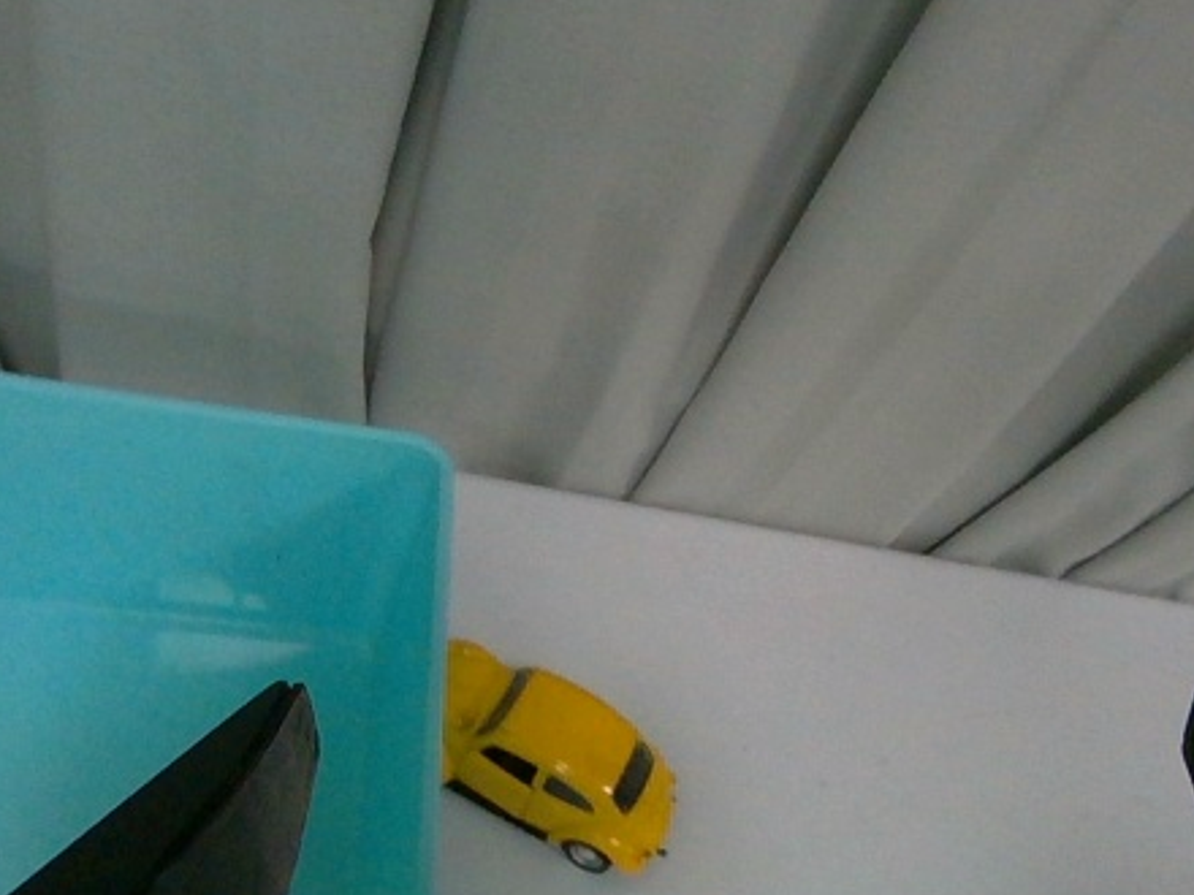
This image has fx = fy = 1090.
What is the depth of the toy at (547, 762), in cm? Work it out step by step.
True size ≈ 4.9 cm
Endpoints: (512, 819), (591, 692)
Size in the image = sqrt((591 - 512)^2 + (819 - 692)^2) = 150 px
Distance = focal length * true size / size in the image = 1090 * 4.9 / 150 = 35.6 cm
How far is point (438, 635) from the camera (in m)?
0.279
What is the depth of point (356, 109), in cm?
31.0
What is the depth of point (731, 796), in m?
0.404
